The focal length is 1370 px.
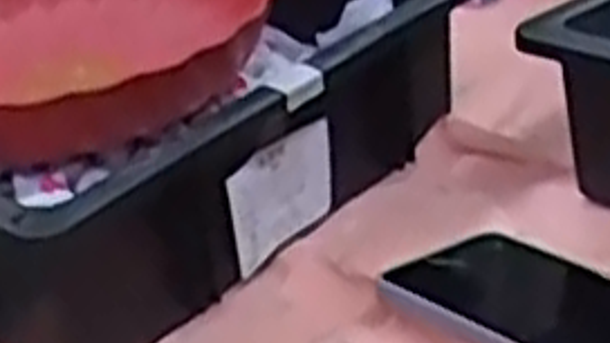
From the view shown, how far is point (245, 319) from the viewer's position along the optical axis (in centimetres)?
62.5

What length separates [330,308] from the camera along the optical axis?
0.614m

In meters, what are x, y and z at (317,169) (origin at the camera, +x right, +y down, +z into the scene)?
(0.006, -0.001, 0.668)

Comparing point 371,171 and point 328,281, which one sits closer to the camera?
point 328,281

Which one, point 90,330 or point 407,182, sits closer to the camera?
point 90,330

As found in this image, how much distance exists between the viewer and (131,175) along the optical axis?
570 mm

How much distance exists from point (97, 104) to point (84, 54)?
0.500 ft

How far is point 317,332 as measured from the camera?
0.599 metres

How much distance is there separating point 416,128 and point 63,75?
7.81 inches

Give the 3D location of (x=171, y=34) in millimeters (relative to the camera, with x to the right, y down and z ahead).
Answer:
(-76, -78, 789)

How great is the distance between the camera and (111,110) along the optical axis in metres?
0.645

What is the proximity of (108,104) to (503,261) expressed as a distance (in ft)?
0.638

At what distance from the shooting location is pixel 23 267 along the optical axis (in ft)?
1.853

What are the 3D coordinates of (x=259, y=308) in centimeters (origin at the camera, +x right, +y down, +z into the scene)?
(-2.1, 6.2, 63.1)

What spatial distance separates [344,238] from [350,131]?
0.189 feet

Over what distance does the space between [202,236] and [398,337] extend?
9.8cm

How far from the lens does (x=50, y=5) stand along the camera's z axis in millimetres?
828

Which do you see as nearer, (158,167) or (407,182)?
(158,167)

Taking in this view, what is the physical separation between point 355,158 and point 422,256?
0.078 metres

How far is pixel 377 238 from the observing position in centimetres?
65.9

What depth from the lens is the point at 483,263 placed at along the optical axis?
2.029 ft
